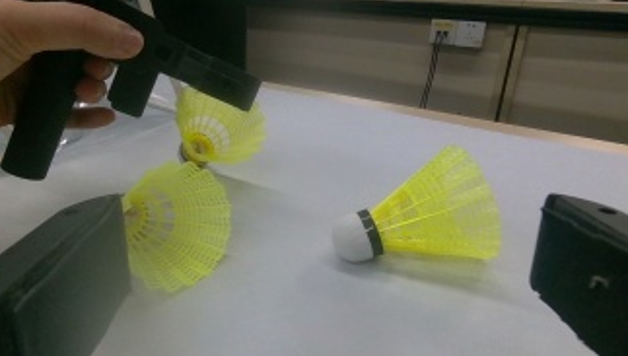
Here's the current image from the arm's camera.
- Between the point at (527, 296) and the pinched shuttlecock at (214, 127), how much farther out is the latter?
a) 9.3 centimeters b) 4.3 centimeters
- a)
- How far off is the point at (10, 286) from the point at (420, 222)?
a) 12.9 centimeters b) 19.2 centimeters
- b)
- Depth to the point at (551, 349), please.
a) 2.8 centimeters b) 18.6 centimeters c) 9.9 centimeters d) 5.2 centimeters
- b)
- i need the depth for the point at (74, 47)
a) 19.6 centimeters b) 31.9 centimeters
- a)
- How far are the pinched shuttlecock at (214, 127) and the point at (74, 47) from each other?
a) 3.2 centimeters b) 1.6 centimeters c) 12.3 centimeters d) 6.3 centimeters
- c)
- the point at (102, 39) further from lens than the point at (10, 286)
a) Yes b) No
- a)
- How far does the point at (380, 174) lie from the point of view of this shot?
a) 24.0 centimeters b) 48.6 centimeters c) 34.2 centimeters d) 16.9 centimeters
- c)
